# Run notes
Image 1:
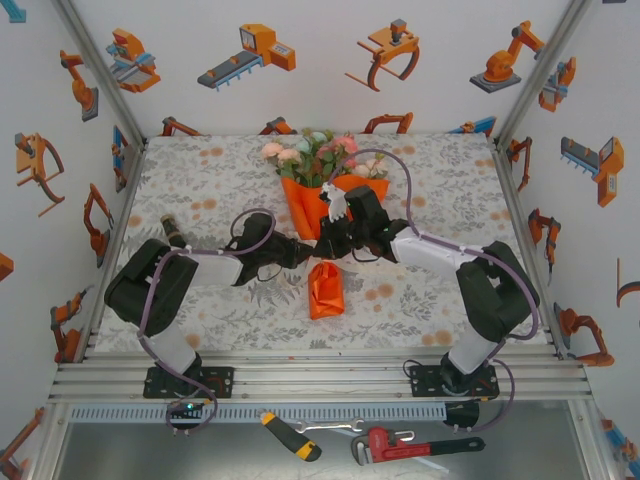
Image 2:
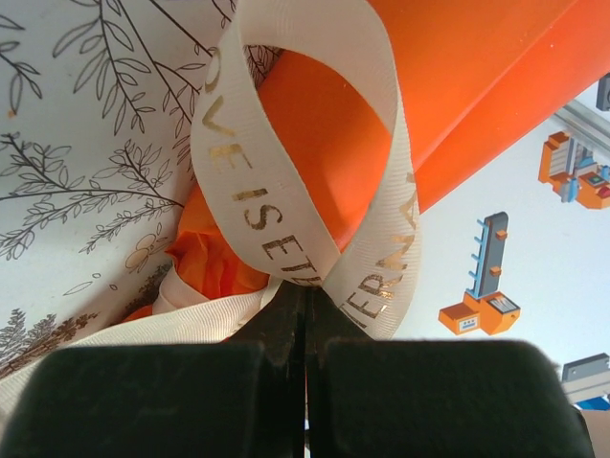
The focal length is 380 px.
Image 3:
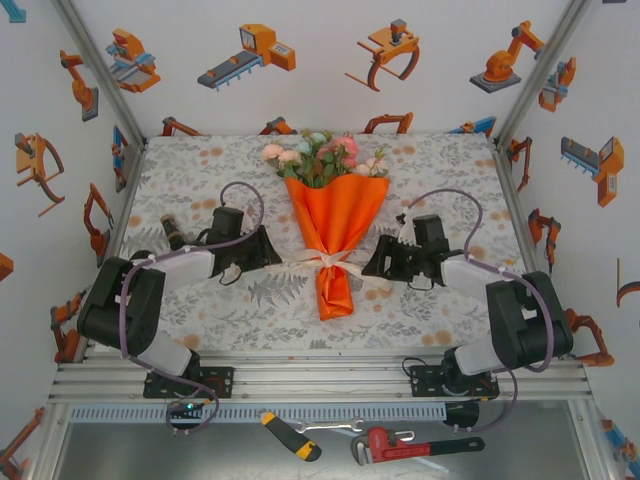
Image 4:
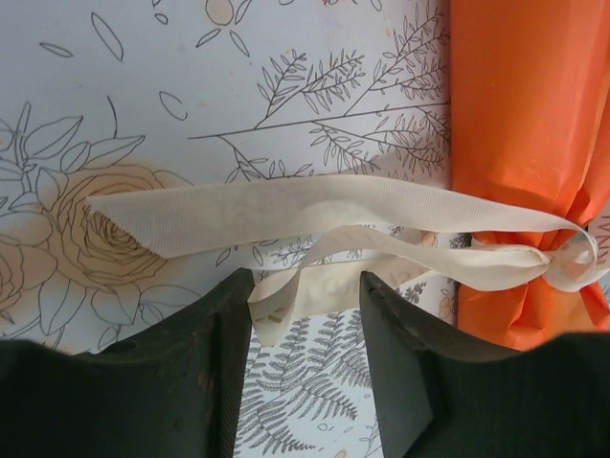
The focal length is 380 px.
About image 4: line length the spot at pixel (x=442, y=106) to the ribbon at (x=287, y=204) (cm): 9.5
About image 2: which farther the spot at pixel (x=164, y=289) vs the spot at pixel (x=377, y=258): spot at pixel (x=164, y=289)
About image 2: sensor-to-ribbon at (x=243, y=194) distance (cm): 10.5
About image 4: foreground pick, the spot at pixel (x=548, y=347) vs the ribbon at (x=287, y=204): spot at pixel (x=548, y=347)
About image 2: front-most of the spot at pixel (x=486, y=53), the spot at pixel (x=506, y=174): spot at pixel (x=486, y=53)
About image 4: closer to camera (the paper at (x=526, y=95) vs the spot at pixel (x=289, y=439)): paper at (x=526, y=95)
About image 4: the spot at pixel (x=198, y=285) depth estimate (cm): 14.2
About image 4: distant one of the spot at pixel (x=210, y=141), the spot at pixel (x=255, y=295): spot at pixel (x=255, y=295)
